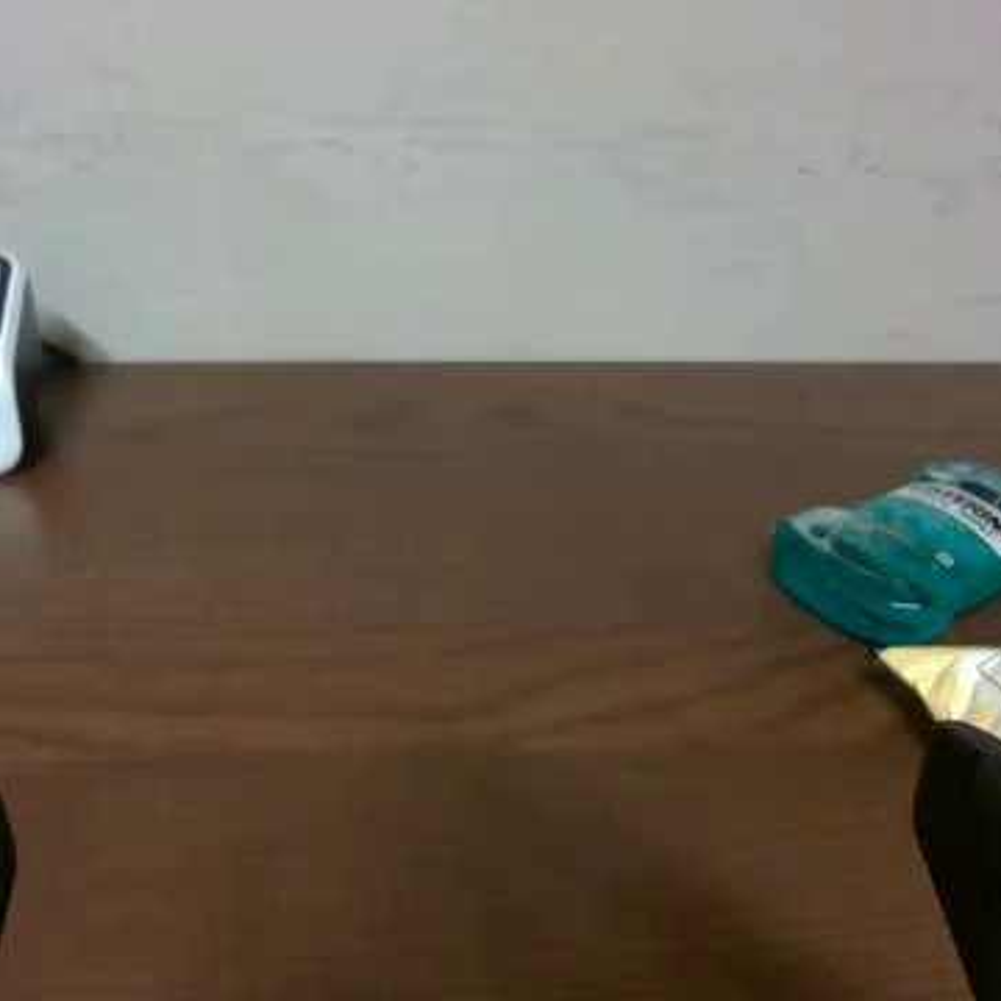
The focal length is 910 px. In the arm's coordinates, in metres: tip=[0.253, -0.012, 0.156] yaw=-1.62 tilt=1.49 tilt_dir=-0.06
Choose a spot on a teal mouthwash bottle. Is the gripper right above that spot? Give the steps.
Teal mouthwash bottle: pixel (891, 565)
Where the gripper would land: below the image
Gap right in the image ≈ 0.189 m
Gap up in the image ≈ 0.241 m
Image right, in the arm's axes = (cos(yaw), sin(yaw)) = (cos(-1.62), sin(-1.62)) = (-0.049, -0.999)
Image up, in the arm's axes = (-sin(yaw), cos(yaw)) = (0.999, -0.049)
Move = gap right × image right + gap up × image up = 0.189 × (-0.049, -0.999) + 0.241 × (0.999, -0.049) = (0.231, -0.201) m
New position = tip + move = (0.253, -0.012) + (0.231, -0.201) = (0.484, -0.213) m
Length of the move = √(0.231² + (-0.201)²) = 0.306 m
Lined up (within 0.02 m)? 0.306 ≥ 0.02, so no
